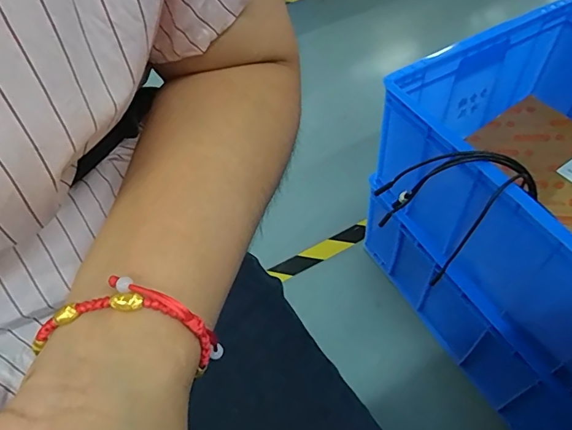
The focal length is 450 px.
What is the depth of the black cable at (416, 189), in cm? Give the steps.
Endpoints: (429, 283), (537, 193)
Actual span ≈ 20.9 cm
Span in pixels = sqrt((537 - 429)^2 + (283 - 193)^2) = 141 px
Depth = focal length * actual span / span in pixels = 450 * 20.9 / 141 = 66.7 cm
